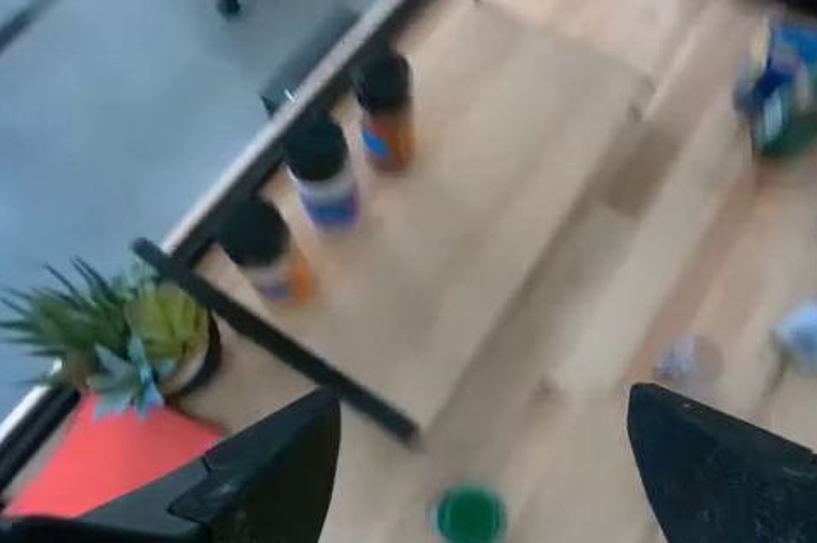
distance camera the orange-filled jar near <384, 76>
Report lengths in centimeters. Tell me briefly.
Approximately 40 cm.
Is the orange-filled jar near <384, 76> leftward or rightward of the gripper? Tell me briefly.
Left!
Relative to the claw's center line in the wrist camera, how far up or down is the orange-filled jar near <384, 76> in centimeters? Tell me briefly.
About 8 cm up.
